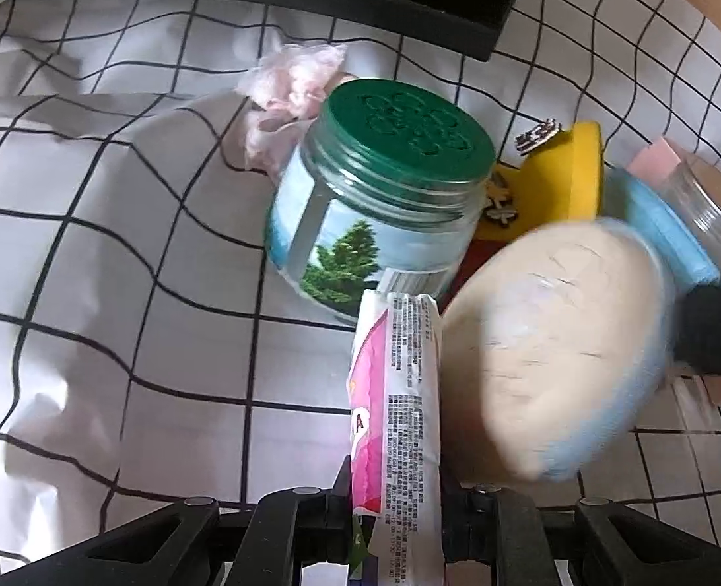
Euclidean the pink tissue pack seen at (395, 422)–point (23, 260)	12.9cm.
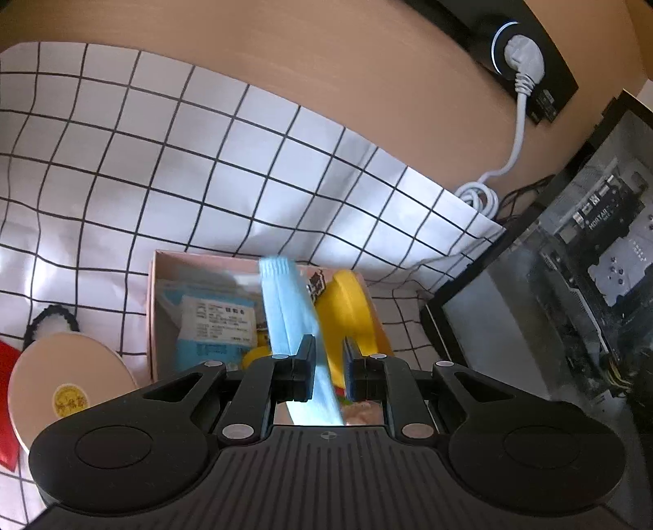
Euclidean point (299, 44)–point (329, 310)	20.0cm.
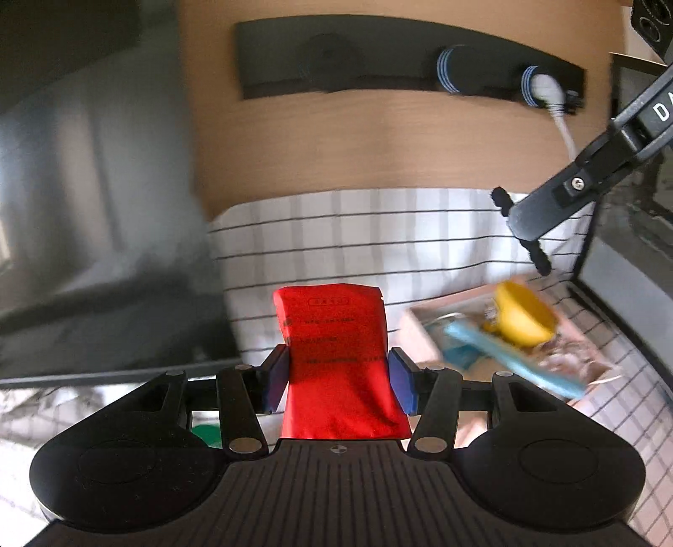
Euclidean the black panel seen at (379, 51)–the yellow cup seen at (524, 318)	32.0cm.
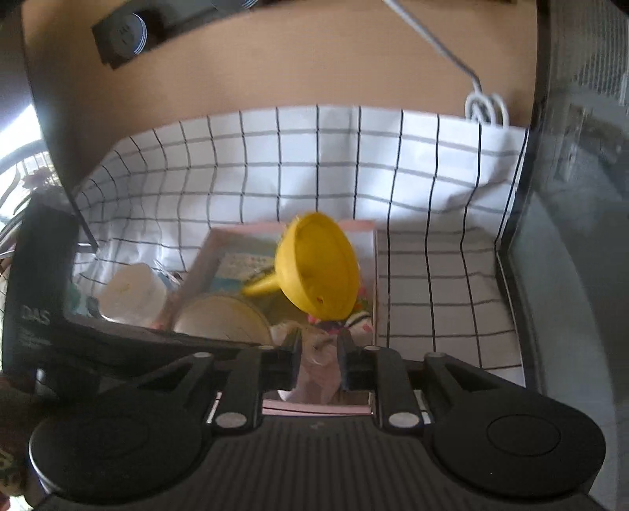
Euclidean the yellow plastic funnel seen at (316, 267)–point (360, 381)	14.8cm.
